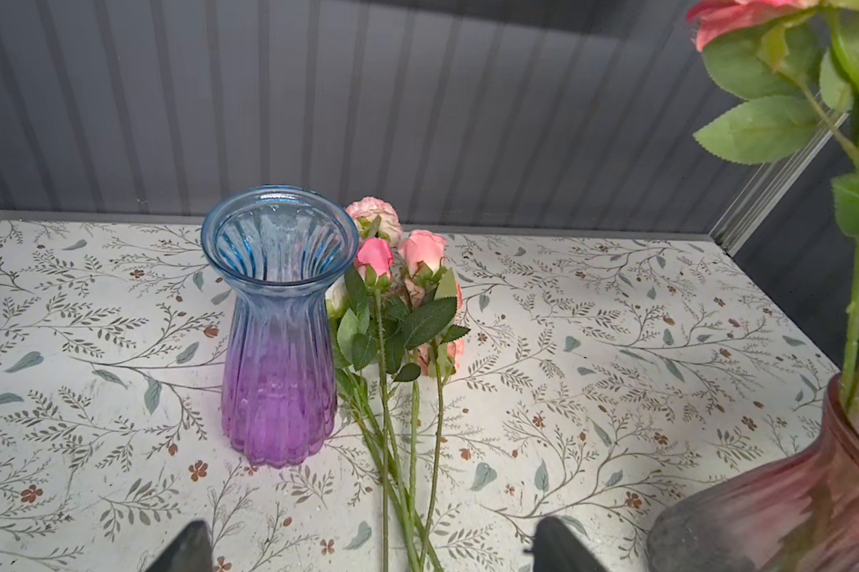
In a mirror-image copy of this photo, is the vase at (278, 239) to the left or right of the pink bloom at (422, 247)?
right
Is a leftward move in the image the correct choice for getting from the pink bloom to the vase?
yes
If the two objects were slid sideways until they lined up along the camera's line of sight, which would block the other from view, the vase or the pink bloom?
the vase
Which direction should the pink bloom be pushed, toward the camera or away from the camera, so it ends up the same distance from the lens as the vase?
toward the camera
